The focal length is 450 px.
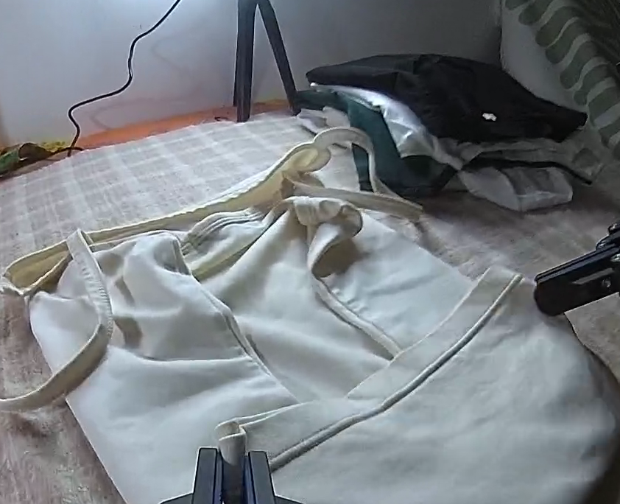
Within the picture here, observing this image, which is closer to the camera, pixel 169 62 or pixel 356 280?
pixel 356 280

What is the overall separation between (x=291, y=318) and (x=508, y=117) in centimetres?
31.3

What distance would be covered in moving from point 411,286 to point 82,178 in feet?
1.006

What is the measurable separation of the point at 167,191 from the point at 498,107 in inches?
12.60

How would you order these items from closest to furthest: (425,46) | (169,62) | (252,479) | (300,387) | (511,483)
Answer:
(252,479)
(511,483)
(300,387)
(169,62)
(425,46)

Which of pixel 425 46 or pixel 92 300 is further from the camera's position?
pixel 425 46

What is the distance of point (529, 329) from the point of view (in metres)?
0.204

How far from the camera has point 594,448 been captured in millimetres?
152

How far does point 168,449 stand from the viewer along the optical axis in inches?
5.98

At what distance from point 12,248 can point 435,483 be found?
313mm

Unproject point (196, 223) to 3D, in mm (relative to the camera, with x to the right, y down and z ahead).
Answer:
(-75, -20, 294)

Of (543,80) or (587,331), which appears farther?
(543,80)

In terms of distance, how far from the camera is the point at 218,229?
0.283m

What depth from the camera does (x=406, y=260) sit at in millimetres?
278

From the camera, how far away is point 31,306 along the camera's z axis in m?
0.214

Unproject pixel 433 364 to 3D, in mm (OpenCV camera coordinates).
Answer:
(55, 46, 187)

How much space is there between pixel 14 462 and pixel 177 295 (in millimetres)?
110

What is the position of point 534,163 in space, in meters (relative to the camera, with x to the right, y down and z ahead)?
(0.225, -0.095, 0.405)

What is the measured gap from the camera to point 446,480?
0.450 ft

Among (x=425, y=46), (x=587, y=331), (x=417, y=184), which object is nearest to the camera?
(x=587, y=331)

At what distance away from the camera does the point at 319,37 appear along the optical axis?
2.081 ft

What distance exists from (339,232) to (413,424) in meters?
0.141

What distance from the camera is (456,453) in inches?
5.83
